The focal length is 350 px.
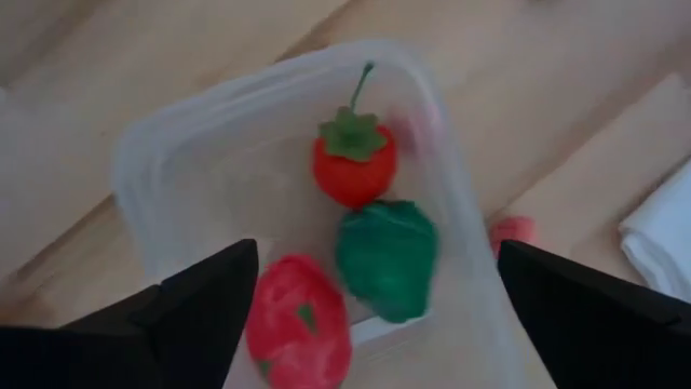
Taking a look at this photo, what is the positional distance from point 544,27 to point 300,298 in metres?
0.189

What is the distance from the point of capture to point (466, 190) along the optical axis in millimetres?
195

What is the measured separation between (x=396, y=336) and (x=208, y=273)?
0.151 m

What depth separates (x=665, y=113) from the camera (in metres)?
0.204

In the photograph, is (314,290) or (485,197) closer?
(314,290)

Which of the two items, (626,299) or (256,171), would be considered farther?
(256,171)

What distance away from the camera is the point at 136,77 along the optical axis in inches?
6.46

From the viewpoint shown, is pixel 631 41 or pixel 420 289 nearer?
pixel 420 289

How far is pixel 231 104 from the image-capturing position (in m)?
0.172

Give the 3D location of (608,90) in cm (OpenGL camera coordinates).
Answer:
(14.9, 6.1, -19.7)

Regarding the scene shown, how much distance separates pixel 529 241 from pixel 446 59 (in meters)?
0.113

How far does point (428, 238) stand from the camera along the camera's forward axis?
14.8 cm

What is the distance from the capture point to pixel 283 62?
172 mm

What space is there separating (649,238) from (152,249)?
0.273m

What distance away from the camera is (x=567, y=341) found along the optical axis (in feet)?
0.259

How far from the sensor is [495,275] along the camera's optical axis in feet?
0.673

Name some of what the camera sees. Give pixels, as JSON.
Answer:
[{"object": "clear plastic tupperware", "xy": [194, 162]}]

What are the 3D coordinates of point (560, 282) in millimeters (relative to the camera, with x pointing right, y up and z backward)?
(49, -20, -80)
